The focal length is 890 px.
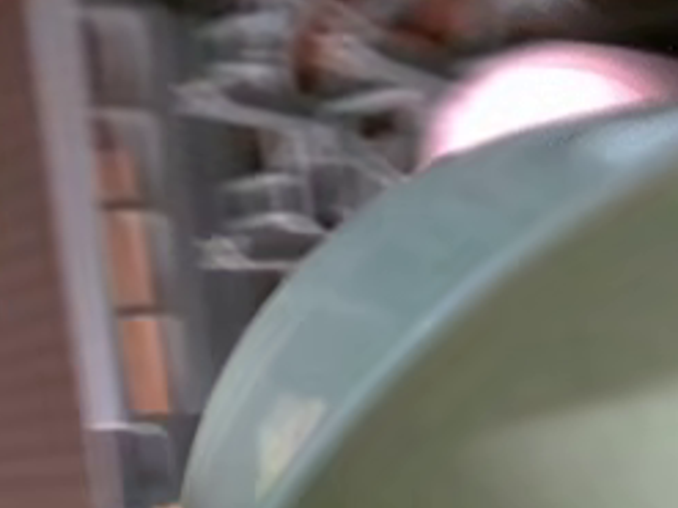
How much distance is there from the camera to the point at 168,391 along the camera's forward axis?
327 mm

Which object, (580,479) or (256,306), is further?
(256,306)

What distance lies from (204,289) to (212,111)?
78 mm

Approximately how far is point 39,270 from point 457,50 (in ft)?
0.792

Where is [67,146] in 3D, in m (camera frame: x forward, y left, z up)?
(0.310, 0.097, 0.039)

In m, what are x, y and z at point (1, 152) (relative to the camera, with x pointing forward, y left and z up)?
(0.464, 0.184, 0.056)

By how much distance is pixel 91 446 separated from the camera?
0.433 meters

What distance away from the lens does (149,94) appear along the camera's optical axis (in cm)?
34.4

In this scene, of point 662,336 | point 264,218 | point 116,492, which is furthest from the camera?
point 264,218

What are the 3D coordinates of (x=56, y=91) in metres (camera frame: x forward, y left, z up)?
(0.312, 0.102, 0.059)

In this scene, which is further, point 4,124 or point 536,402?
point 4,124

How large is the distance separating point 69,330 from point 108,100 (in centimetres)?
15.6

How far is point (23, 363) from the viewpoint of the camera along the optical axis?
1.495 ft

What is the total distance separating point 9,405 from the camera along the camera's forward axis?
460mm

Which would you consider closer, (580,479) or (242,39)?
(580,479)

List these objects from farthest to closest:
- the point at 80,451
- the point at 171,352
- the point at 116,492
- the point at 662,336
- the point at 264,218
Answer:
the point at 80,451, the point at 264,218, the point at 171,352, the point at 116,492, the point at 662,336

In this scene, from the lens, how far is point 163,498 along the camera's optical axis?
31.6cm

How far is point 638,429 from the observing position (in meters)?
0.149

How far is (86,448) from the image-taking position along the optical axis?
0.434 metres

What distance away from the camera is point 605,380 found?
145 millimetres

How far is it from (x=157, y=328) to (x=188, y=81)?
0.346ft

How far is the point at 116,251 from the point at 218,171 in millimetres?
71

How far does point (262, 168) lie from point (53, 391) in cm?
17.3
